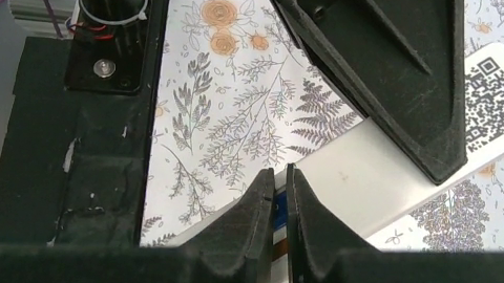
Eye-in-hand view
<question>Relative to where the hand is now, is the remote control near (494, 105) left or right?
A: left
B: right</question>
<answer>B: right</answer>
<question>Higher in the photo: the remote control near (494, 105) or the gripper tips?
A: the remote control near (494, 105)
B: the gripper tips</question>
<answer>A: the remote control near (494, 105)</answer>
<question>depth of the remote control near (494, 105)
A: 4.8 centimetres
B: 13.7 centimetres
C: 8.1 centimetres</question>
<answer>B: 13.7 centimetres</answer>
